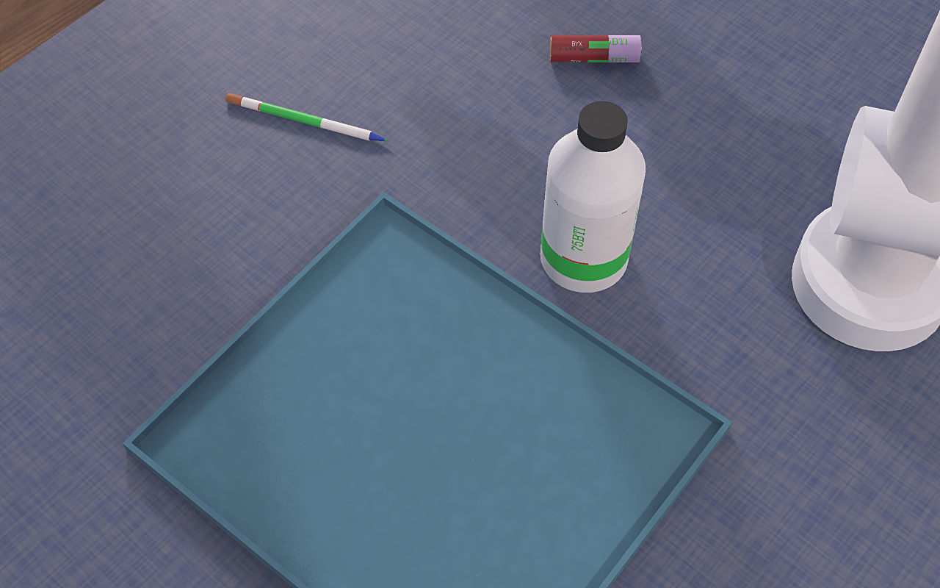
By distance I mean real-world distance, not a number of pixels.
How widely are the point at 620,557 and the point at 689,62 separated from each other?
41.6 centimetres

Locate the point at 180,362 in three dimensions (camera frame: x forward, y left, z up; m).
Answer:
(0.845, 0.196, -0.046)

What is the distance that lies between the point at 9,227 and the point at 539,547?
0.447m

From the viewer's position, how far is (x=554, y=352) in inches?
33.31

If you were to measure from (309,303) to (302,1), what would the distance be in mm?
293

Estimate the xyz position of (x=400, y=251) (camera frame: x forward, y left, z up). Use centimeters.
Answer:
(89.0, 4.9, 3.0)

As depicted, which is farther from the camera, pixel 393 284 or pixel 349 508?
pixel 393 284

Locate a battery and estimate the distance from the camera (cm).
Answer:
(595, 48), 97.2 cm

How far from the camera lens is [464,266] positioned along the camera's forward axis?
0.883 m

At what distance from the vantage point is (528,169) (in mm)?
933

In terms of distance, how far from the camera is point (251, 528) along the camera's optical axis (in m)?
0.779

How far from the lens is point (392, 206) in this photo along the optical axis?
90.5 cm

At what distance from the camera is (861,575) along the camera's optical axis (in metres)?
0.766

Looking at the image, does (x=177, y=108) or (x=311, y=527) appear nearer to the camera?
(x=311, y=527)

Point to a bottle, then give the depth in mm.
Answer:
[592, 201], 787 mm

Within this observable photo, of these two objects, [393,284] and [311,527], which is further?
[393,284]

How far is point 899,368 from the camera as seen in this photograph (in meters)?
0.843

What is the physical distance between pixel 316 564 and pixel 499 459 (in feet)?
0.436

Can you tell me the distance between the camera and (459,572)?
30.08 inches
